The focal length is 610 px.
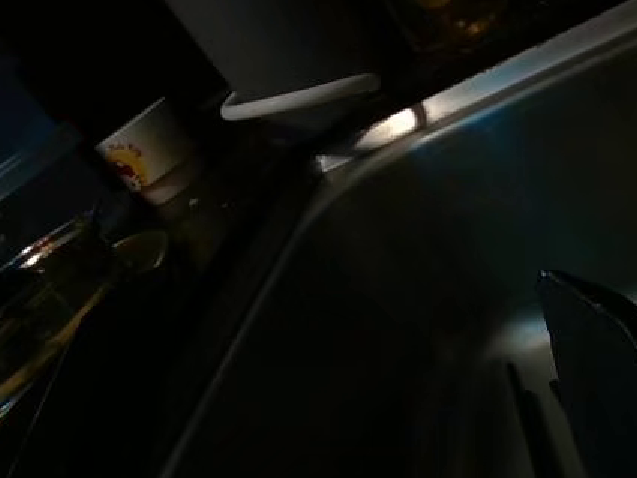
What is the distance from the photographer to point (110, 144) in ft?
1.774

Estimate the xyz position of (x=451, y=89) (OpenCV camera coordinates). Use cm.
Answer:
(9.1, -10.3, 40.9)

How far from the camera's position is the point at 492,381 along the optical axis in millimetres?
444

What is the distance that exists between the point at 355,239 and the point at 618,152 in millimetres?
173

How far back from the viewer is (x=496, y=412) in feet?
1.395

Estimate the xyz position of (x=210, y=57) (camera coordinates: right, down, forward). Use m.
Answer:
(-0.082, -0.139, 0.451)

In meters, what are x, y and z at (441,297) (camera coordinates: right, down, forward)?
(0.088, 0.041, 0.439)

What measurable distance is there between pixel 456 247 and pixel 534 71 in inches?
5.10

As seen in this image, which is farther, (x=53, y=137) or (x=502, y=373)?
(x=53, y=137)

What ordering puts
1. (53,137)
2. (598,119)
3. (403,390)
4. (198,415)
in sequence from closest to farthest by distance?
(198,415)
(598,119)
(403,390)
(53,137)

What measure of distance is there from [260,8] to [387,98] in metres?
0.110

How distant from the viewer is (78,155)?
573mm

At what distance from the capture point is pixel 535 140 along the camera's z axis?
1.263 feet

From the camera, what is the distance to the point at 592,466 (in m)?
0.092

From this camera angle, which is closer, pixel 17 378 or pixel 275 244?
pixel 17 378

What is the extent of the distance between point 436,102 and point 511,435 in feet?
0.747

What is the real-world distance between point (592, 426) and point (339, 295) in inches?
12.07

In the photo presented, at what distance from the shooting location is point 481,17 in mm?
420

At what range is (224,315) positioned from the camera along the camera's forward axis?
34.2 cm

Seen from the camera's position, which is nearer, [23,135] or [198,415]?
[198,415]

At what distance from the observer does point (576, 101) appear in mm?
366

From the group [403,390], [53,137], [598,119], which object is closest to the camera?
[598,119]
